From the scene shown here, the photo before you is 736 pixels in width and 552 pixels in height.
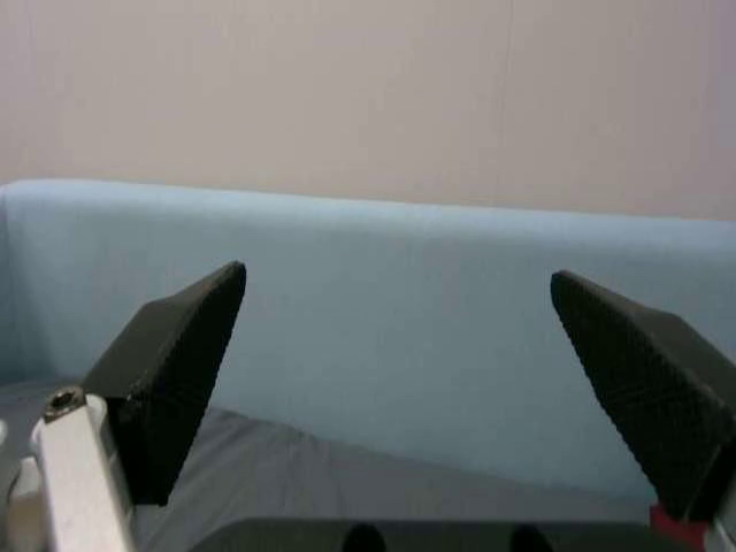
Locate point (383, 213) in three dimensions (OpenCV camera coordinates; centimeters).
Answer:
(2.2, -5.5, 40.8)

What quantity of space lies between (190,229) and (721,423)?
0.489m

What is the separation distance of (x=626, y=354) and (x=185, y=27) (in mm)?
636

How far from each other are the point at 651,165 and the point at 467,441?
0.333m

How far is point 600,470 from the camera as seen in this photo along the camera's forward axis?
383 millimetres

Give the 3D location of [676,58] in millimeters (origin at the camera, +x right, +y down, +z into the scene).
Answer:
(359, -192, 423)

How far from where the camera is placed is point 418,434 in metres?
0.423

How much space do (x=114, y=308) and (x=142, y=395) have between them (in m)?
0.527

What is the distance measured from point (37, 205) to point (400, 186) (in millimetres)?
516

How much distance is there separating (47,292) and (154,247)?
0.658 feet

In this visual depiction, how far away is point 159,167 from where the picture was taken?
0.590m

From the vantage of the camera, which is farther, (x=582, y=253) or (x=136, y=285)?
(x=136, y=285)

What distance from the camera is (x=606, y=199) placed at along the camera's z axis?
456 mm

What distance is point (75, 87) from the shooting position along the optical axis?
59.7 cm

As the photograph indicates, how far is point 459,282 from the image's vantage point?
385 millimetres

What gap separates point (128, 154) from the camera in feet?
1.973

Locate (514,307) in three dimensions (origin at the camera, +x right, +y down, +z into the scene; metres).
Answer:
(0.152, 0.020, 0.375)

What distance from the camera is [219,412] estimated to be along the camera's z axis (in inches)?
19.87

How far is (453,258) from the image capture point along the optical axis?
1.260ft

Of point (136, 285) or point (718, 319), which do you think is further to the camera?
point (136, 285)
